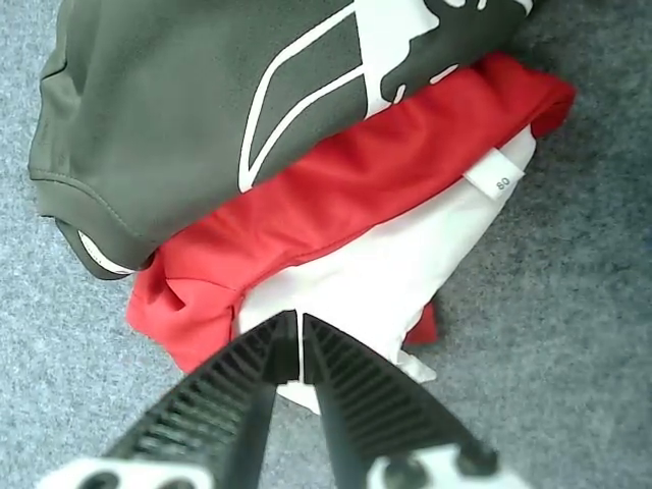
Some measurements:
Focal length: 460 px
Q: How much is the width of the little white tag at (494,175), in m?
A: 0.015m
